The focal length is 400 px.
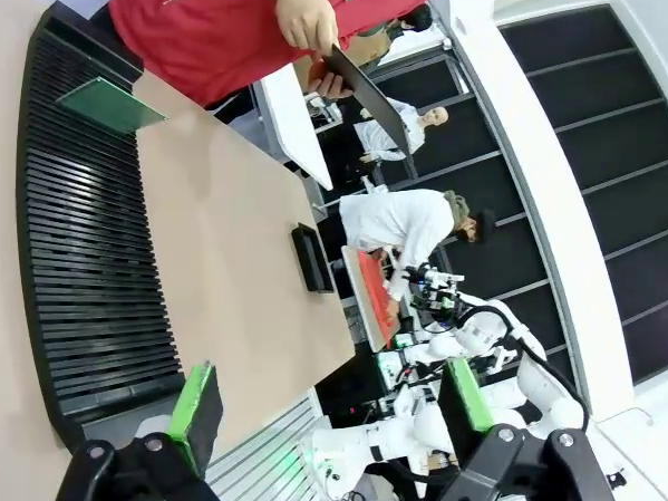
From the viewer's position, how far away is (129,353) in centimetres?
34.9

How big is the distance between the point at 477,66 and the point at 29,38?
17.981ft

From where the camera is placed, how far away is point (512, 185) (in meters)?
4.845

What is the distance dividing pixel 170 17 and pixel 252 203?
1.406 ft

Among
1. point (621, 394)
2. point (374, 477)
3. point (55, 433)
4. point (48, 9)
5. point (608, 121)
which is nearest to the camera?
point (55, 433)

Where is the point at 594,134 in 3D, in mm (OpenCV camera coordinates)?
(3503, -1572, 4490)

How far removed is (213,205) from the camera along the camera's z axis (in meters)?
0.674

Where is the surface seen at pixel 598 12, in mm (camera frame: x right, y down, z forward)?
(3982, -3604, 4391)

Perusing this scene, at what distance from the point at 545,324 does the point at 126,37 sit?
17.220 feet

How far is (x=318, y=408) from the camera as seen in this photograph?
3.766 ft

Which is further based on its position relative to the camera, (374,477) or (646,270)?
(646,270)

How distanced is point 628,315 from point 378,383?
4261 millimetres

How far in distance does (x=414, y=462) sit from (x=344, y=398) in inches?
21.30

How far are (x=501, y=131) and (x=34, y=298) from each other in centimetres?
532.3

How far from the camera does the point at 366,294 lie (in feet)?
7.564

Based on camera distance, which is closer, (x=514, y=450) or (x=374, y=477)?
(x=514, y=450)

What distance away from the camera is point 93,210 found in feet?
1.185

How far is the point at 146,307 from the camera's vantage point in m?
0.397

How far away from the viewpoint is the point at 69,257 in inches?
12.31

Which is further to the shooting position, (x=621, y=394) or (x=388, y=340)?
(x=621, y=394)

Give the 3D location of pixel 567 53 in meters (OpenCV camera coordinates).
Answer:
(3.278, -2.793, 4.553)

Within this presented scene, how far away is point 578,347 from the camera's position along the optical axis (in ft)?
14.054

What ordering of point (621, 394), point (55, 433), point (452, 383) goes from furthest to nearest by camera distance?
point (621, 394) → point (55, 433) → point (452, 383)
